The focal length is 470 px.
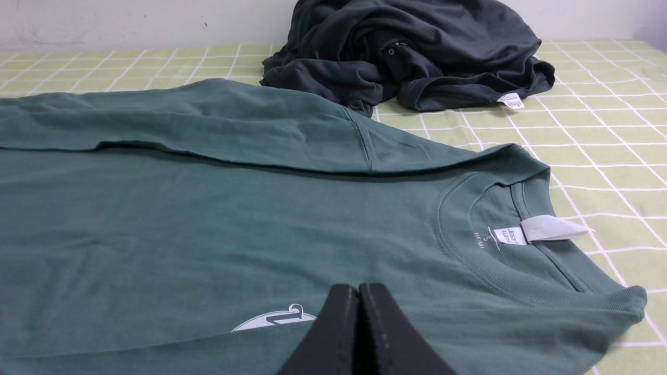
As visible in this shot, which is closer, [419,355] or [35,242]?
[419,355]

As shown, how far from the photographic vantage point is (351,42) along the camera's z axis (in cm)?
53.4

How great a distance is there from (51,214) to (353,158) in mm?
256

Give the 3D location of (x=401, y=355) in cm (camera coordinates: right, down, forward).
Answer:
(1.0, 2.8, 8.2)

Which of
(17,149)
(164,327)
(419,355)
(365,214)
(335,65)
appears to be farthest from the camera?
(335,65)

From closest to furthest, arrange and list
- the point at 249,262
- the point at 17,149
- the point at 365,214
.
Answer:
the point at 249,262 → the point at 365,214 → the point at 17,149

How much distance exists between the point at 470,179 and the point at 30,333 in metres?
0.34

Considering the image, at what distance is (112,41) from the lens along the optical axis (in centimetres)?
68.4

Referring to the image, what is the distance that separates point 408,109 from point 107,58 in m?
0.41

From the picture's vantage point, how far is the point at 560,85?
0.58m

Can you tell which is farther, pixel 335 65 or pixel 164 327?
pixel 335 65

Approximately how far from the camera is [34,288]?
1.032ft

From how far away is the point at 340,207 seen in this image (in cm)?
38.4

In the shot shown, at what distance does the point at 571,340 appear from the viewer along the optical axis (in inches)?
10.87

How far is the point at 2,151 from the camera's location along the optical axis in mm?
439

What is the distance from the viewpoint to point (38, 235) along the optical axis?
361mm

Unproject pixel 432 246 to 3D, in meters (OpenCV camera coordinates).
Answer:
(0.064, 0.037, 0.343)

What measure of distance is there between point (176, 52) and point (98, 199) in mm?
331

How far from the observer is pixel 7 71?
0.61m

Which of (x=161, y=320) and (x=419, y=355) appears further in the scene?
(x=161, y=320)

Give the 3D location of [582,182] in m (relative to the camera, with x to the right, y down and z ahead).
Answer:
(0.205, -0.012, 0.409)

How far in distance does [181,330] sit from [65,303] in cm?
8.3

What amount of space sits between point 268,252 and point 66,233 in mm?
157
